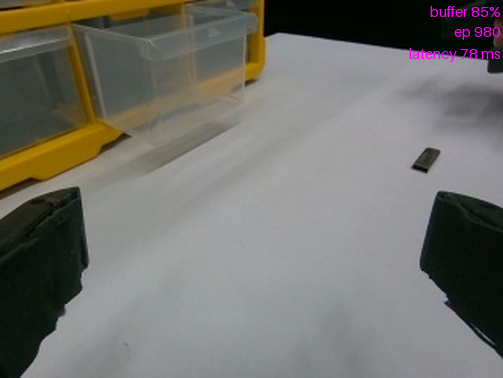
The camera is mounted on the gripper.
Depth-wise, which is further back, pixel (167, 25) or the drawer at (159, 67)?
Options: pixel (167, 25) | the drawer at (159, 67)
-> pixel (167, 25)
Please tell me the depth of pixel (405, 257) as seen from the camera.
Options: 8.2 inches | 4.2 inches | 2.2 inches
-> 8.2 inches
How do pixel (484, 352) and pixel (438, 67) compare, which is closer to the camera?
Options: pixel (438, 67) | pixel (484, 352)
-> pixel (484, 352)
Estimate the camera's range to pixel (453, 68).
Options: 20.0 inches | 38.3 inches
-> 20.0 inches
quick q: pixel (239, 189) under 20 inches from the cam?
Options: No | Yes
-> Yes
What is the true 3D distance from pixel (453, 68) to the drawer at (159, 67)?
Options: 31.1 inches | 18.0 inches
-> 18.0 inches
